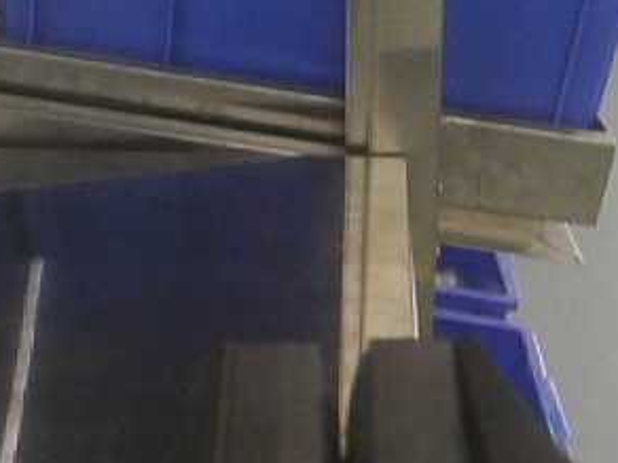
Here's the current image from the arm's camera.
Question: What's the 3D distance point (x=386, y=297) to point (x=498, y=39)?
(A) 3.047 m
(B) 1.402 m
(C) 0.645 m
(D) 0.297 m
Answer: (D) 0.297 m

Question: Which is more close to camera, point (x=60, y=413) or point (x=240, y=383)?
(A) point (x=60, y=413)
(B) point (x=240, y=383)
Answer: (B) point (x=240, y=383)

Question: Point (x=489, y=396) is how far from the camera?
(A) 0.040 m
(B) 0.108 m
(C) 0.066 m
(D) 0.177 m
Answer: (B) 0.108 m

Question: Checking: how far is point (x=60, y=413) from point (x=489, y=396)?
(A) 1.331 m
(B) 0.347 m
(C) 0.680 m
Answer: (B) 0.347 m

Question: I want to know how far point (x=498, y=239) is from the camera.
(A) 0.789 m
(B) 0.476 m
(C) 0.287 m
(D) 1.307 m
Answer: (A) 0.789 m

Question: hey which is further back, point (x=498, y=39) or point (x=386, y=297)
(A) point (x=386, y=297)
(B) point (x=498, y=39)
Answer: (B) point (x=498, y=39)

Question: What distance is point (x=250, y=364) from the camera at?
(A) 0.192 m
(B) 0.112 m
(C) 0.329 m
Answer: (B) 0.112 m

